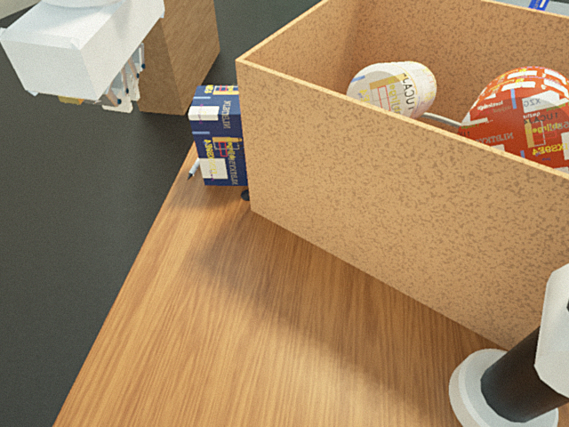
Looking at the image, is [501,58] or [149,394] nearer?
[149,394]

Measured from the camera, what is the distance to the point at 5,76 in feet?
6.593

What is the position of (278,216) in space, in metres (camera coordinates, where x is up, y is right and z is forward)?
(-0.004, -0.008, 0.500)

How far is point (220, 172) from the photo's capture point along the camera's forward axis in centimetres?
53.9

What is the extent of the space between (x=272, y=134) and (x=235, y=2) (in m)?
2.598

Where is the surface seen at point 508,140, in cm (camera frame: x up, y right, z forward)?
(5.8, 17.7, 31.1)

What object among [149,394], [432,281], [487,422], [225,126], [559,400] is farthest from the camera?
[225,126]

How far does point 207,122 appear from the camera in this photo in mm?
473

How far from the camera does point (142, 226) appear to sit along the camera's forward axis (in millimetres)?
1353

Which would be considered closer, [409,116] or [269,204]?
[409,116]

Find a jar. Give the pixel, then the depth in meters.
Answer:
(396, 88), 0.351 meters

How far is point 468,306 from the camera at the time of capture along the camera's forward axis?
39.9 cm

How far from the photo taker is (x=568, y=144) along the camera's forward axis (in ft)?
0.958

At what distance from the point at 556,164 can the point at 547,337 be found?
13.7 centimetres

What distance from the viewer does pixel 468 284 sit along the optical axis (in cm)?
37.8

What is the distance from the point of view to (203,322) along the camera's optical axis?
0.425 metres

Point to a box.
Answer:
(219, 135)

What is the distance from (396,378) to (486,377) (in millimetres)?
83

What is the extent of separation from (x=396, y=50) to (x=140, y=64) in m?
0.360
